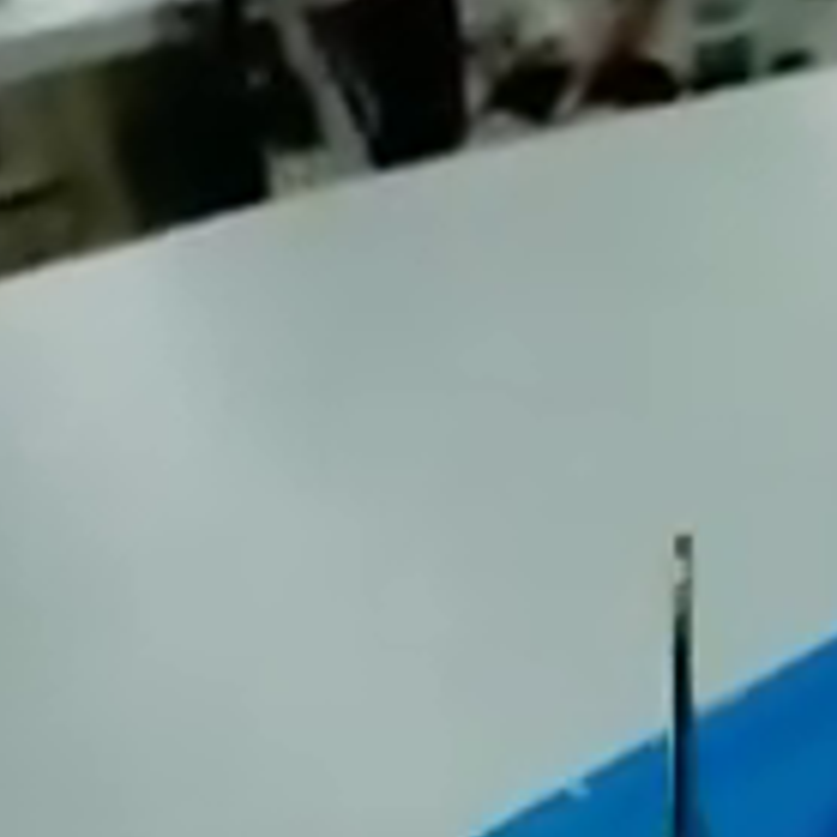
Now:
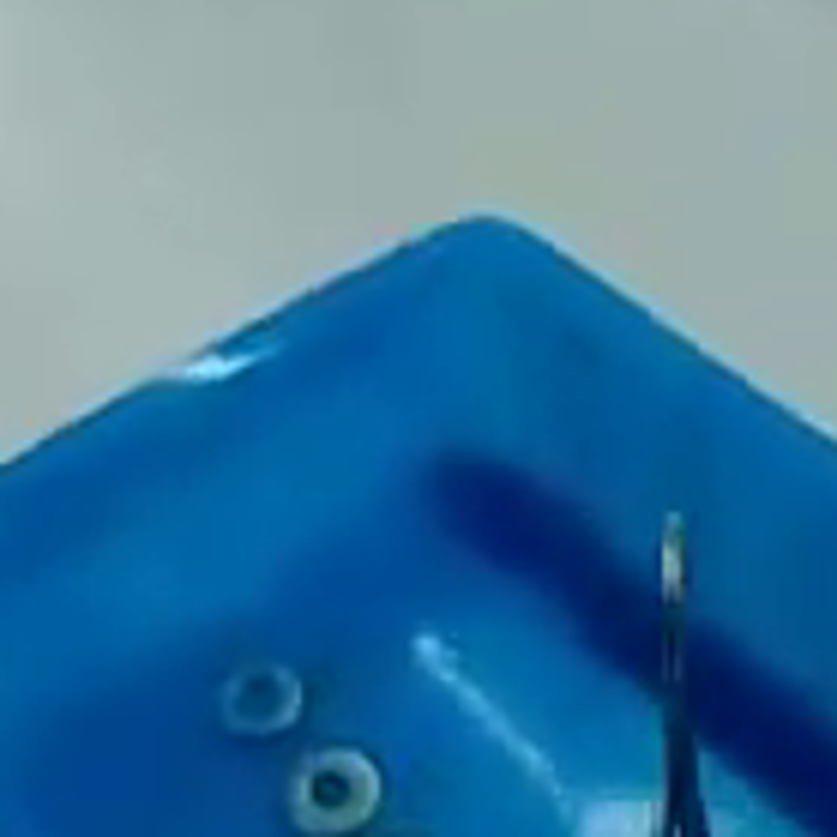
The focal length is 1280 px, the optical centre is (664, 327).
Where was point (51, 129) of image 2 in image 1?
[449, 530]
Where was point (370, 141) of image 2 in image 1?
[737, 551]
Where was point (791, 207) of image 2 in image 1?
out of view
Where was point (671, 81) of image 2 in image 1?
out of view
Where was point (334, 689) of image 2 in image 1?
out of view
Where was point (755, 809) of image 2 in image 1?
out of view
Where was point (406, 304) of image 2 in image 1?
out of view
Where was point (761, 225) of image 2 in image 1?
out of view
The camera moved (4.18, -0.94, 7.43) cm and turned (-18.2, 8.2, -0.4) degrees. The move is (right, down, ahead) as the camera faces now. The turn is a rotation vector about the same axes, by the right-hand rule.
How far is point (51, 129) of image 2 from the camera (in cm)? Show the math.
In image 1: (449, 530)
Lens distortion: too large to triangulate
Estimated depth ≈ 32.6 cm
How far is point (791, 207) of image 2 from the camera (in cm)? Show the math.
In image 1: out of view, so can't triangulate
Estimated depth ≈ 30.8 cm
